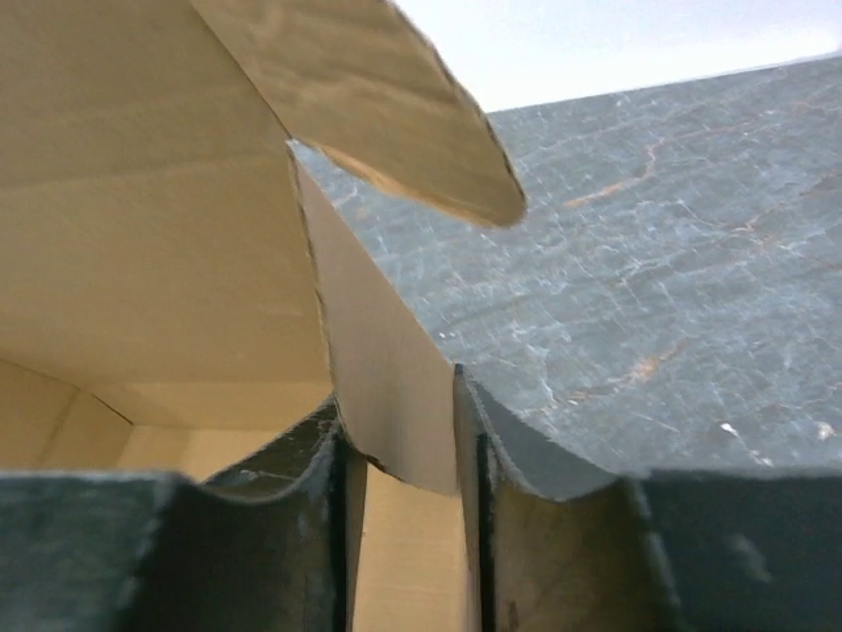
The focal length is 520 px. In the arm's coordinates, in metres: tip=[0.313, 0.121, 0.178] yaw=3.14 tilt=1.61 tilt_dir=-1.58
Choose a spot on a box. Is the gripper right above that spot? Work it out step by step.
Box: at (109, 253)
Where the gripper would land: (478, 555)
Error right in the image ≈ -0.095 m
Error up in the image ≈ 0.045 m
Image right, in the arm's axes = (cos(yaw), sin(yaw)) = (cos(3.14), sin(3.14)) = (-1.000, 0.002)
Image up, in the arm's axes = (-sin(yaw), cos(yaw)) = (-0.002, -1.000)
Move = error right * image right + error up * image up = -0.095 * (-1.000, 0.002) + 0.045 * (-0.002, -1.000) = (0.095, -0.045) m
Target = tip + move = (0.313, 0.121) + (0.095, -0.045) = (0.408, 0.076) m
Length of the move = sqrt(0.095^2 + (-0.045)^2) = 0.105 m
Lined up (within 0.02 m)? 0.105 >= 0.02, so no
